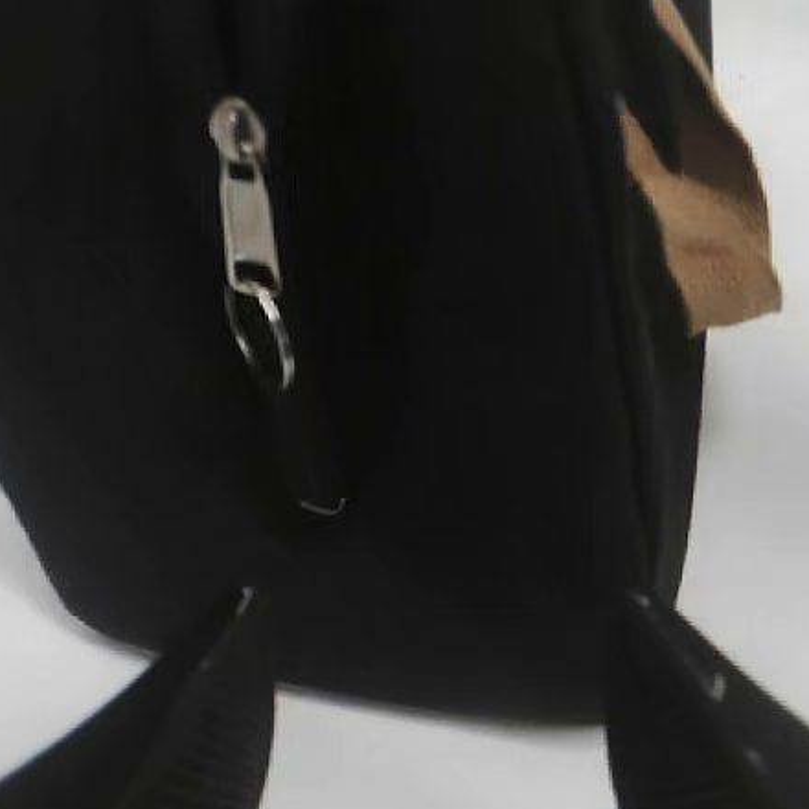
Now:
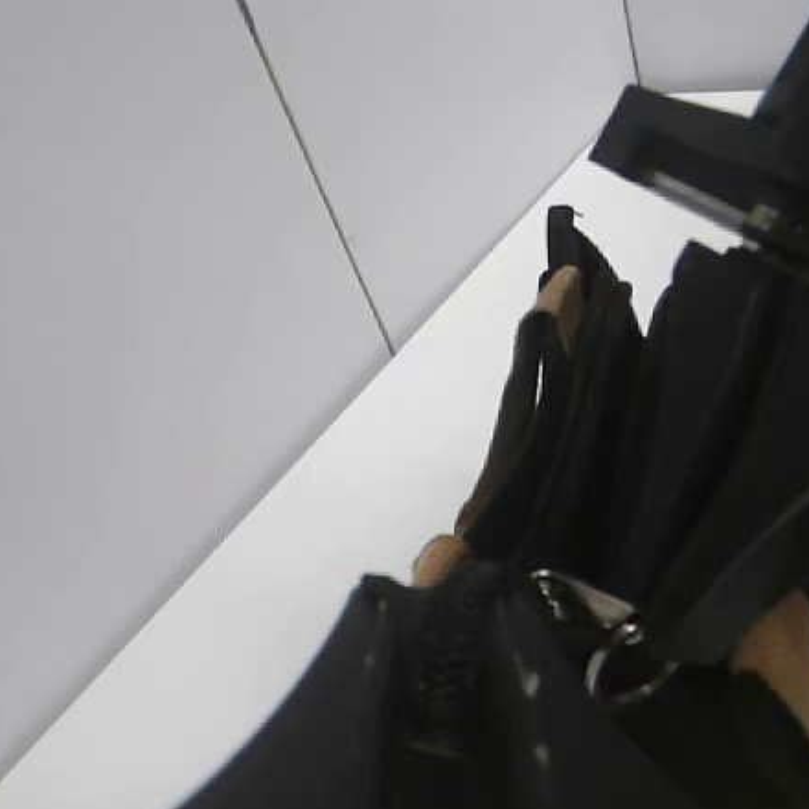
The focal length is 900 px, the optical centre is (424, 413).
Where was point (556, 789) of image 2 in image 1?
on the gripper
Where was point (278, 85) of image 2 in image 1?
out of view
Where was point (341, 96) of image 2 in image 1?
out of view
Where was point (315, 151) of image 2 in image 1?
out of view
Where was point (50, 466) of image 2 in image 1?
out of view
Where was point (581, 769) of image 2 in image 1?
on the gripper
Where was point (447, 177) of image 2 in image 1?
out of view
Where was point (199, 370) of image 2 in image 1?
out of view
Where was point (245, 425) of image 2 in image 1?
out of view
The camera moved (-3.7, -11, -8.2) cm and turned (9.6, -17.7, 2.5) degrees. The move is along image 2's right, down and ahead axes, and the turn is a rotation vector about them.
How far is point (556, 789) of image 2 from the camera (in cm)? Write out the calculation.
In image 1: it moves with the camera, so can't triangulate
Depth by eye ≈ 7.3 cm
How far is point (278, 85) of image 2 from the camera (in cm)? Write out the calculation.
In image 1: out of view, so can't triangulate
Depth by eye ≈ 47.6 cm
